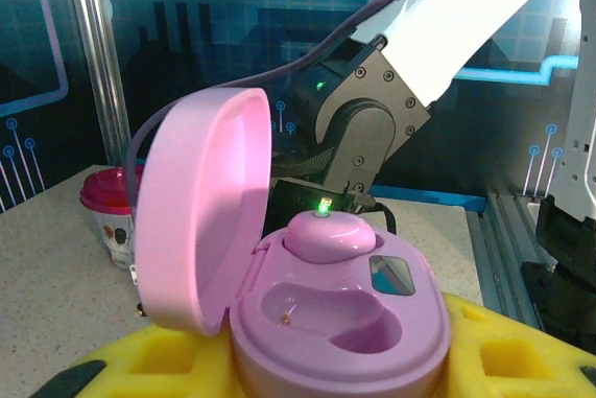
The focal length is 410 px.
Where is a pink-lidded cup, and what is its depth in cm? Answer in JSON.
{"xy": [102, 195], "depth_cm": 45.4}
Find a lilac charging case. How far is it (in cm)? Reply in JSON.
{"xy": [332, 302], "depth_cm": 7.8}
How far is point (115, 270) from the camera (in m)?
0.50
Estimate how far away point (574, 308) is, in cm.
39.6
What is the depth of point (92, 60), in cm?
74.2
